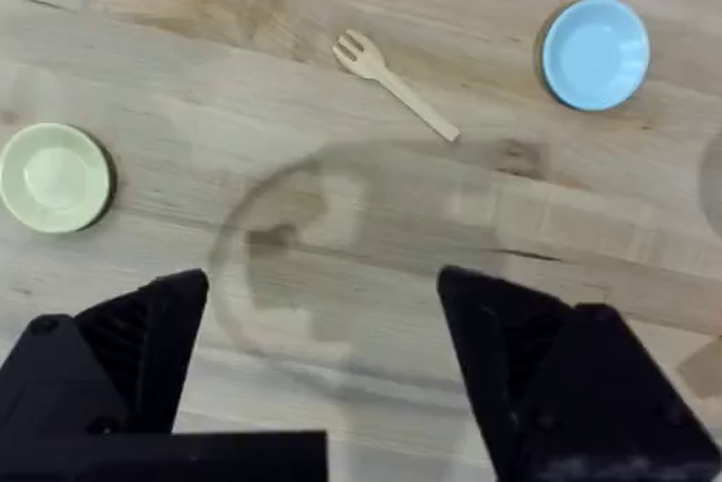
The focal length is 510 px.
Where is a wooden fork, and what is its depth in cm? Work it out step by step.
Location: (394, 85)
Opposite edges: (339, 36), (438, 135)
Apparent size = √((438 - 339)² + (135 - 36)²) = 140 px
Real size ≈ 10.3 cm
Depth = focal length · real size / apparent size = 510 · 10.3 / 140 = 37.5 cm
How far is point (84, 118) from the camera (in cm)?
37.6
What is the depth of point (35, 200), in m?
0.377
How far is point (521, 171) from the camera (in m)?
0.396
